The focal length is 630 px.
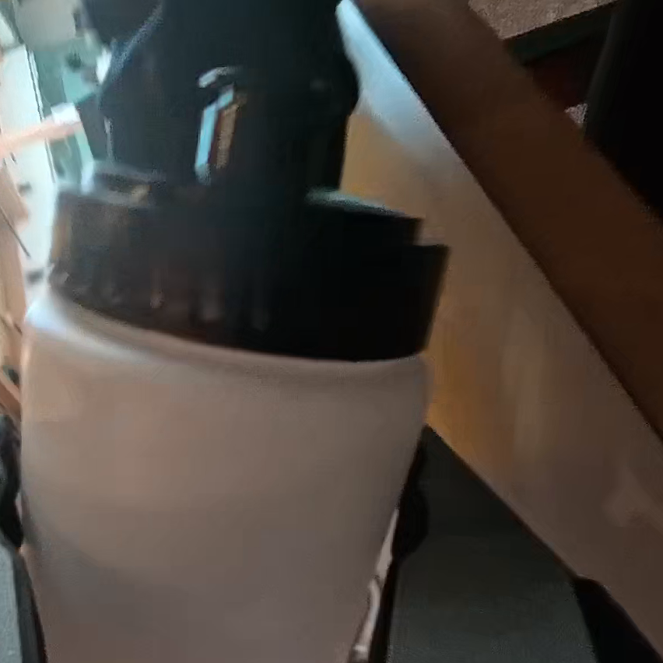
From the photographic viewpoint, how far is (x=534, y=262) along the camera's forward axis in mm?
178

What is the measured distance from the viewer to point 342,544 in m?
0.094

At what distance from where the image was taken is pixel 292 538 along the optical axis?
0.090 metres

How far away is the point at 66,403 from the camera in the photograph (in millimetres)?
84

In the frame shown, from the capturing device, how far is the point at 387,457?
0.096 m

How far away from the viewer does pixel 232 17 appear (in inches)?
6.86

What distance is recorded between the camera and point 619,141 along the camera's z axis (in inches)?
13.66
